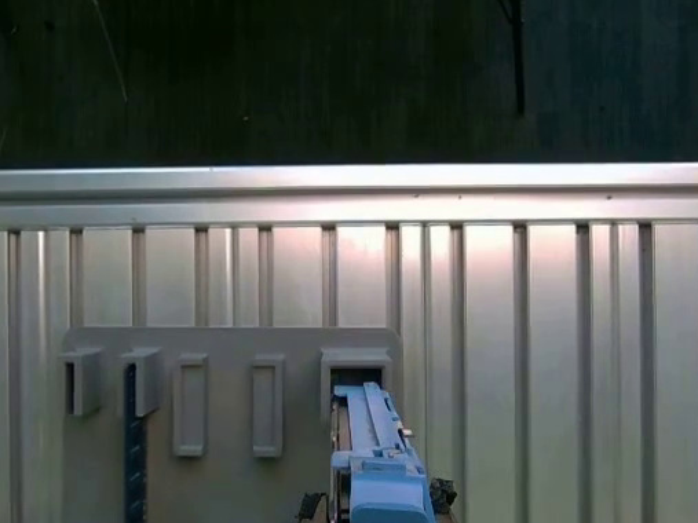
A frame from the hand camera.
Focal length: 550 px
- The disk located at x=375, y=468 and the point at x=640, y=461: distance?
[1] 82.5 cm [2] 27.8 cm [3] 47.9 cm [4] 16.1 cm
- [2] 27.8 cm
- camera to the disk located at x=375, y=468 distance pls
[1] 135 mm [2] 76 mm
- [1] 135 mm
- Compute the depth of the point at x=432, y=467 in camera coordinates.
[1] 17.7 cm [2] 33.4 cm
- [2] 33.4 cm
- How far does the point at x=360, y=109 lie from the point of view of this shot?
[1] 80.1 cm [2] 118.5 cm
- [2] 118.5 cm
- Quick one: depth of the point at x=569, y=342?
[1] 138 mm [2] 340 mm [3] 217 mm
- [2] 340 mm
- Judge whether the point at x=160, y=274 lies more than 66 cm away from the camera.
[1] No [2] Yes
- [1] No
